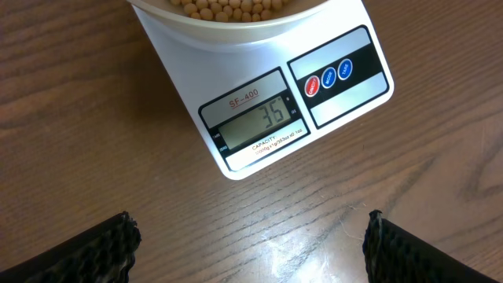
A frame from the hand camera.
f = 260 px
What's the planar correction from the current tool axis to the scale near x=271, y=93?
right by 14 mm and up by 21 mm

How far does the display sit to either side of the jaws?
right by 13 mm

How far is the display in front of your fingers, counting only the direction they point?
about 109 mm

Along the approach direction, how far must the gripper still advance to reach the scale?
about 115 mm

